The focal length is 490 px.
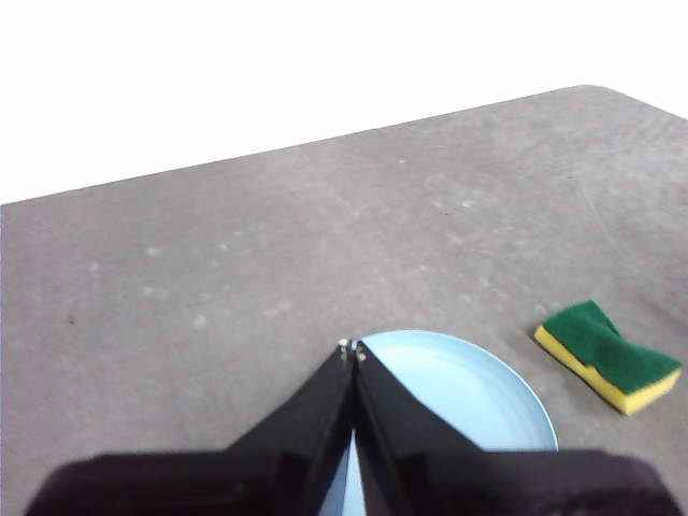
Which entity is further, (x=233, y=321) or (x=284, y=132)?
(x=284, y=132)

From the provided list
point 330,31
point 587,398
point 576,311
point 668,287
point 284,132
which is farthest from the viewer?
point 284,132

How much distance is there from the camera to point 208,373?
452 millimetres

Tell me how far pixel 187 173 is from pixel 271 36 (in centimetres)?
23.9

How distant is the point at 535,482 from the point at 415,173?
29.00 inches

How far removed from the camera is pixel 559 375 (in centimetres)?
45.7

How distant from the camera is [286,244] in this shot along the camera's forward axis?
2.011 feet

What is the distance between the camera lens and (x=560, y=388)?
0.45 meters

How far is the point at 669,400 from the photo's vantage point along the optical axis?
17.24 inches

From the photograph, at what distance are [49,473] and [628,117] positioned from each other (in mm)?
1066

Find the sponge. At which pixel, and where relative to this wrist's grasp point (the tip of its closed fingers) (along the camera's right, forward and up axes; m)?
(607,356), offset (0.224, 0.297, -0.059)

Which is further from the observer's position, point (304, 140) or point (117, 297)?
point (304, 140)

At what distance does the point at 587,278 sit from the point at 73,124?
680 millimetres

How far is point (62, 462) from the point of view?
38.0cm

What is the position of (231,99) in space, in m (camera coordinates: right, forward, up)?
(-0.180, 0.730, 0.238)

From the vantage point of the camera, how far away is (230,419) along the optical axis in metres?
0.41

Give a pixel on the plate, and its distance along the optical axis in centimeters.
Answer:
(473, 392), 43.1 centimeters

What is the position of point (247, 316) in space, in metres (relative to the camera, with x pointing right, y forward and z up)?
(-0.109, 0.511, -0.060)

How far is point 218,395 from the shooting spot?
433 millimetres
